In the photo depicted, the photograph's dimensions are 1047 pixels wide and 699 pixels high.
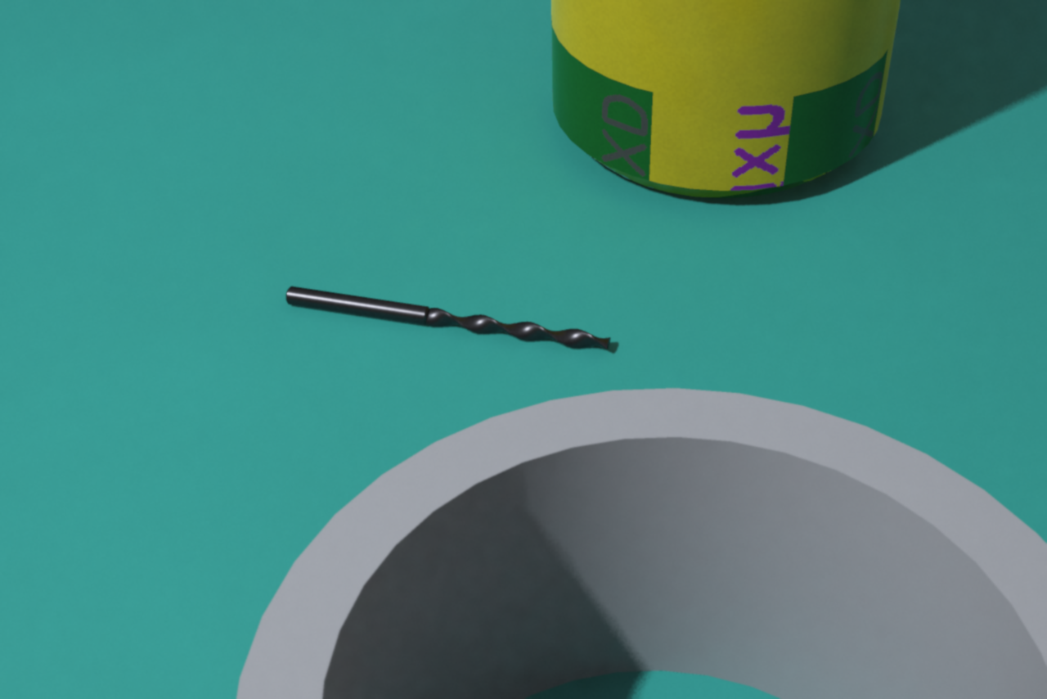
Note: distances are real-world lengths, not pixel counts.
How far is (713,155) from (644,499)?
12.1 cm

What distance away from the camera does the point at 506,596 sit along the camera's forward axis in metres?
0.182

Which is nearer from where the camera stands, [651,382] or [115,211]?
[651,382]

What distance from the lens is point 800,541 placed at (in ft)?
0.577

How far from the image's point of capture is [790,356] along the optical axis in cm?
25.4

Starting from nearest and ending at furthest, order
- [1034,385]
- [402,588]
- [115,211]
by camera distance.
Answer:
[402,588] < [1034,385] < [115,211]

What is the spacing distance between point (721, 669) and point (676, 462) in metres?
0.042

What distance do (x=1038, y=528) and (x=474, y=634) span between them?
9.8 cm

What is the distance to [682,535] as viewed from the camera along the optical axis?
0.182m

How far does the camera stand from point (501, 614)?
18.3 centimetres

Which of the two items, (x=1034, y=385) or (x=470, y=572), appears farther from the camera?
(x=1034, y=385)

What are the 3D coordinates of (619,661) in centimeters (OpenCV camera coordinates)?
(1.4, 4.6, 20.0)

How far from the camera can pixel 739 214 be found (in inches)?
11.37

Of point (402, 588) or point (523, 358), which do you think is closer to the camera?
point (402, 588)

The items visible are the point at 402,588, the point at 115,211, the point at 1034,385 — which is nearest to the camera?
the point at 402,588

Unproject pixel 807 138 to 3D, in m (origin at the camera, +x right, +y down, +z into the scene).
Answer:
(0.058, -0.043, 0.281)

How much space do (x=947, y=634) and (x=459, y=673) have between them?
0.064 metres

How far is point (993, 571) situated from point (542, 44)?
0.225 meters

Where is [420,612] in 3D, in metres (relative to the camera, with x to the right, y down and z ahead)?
(-0.013, 0.033, 0.169)

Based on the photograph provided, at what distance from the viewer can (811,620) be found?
184 millimetres

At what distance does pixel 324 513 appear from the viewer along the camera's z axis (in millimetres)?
227

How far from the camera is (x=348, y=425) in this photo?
24.3 cm

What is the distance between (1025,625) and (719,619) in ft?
0.173
